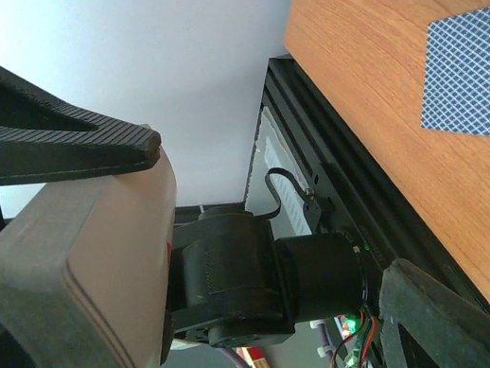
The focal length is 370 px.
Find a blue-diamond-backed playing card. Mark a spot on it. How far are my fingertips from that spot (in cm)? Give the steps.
Where the fingertips would meet: pixel (248, 276), depth ≈ 9.5 cm
Blue-diamond-backed playing card: pixel (486, 53), depth ≈ 17.9 cm
Forward = object depth − fingertip depth = 17.9 − 9.5 = 8.4 cm
Right of the fingertips ≈ 11.7 cm
Down from the fingertips ≈ -7.9 cm
Straight-line distance = √(forward² + right² + down²) = √(8.4² + 11.7² + (-7.9)²) = 16.4 cm
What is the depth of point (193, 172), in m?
0.607
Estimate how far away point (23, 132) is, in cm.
8.2
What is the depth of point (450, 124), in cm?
20.3
